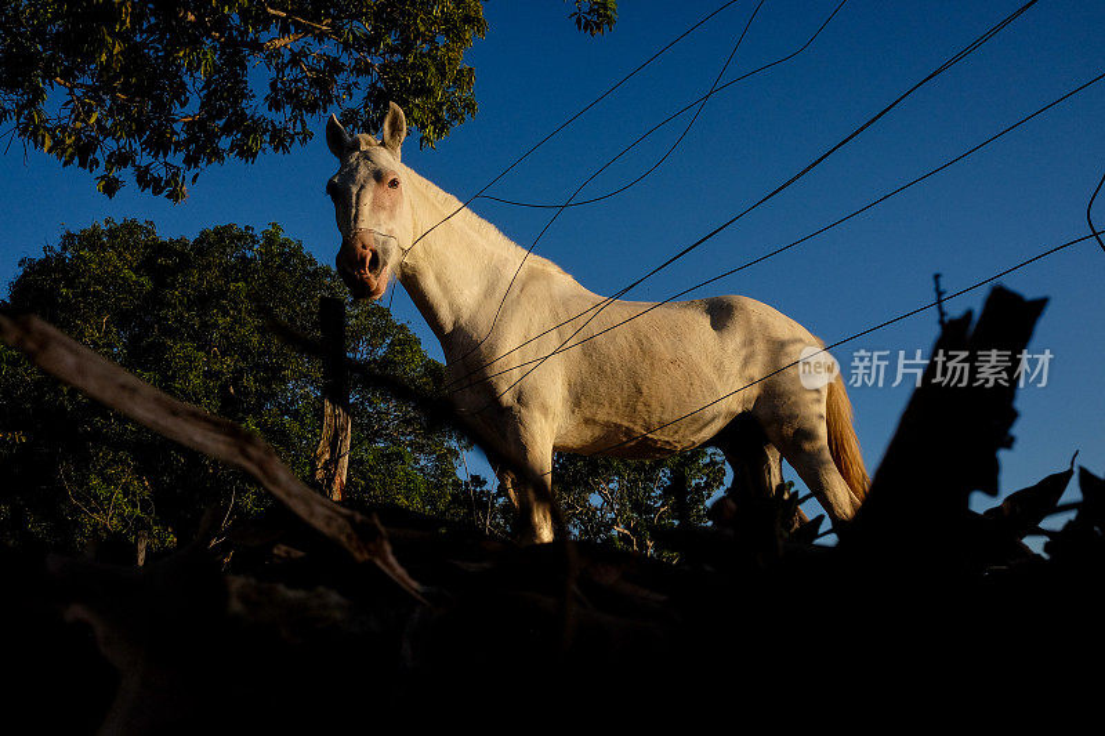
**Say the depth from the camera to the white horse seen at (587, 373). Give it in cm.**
363.5 cm

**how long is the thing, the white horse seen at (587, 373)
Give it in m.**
2.320 m

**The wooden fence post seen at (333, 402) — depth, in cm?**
386.6 cm

